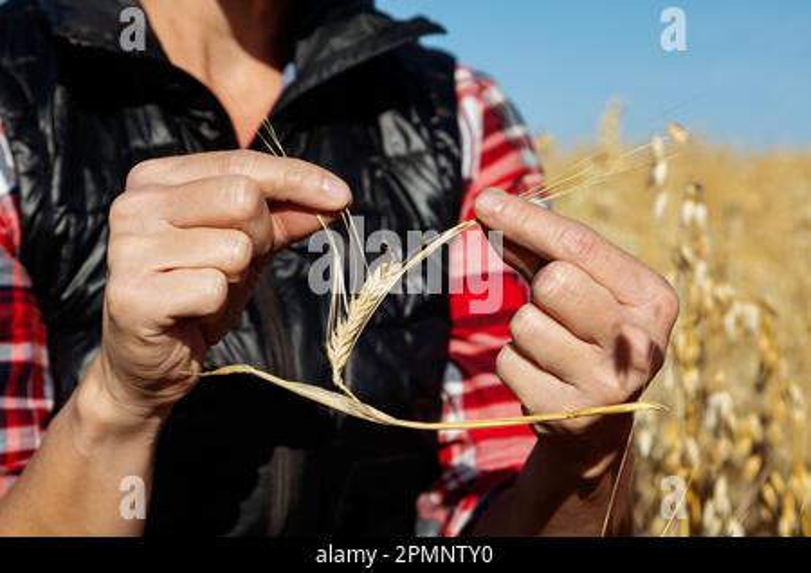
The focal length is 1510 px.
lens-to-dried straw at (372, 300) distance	61 cm
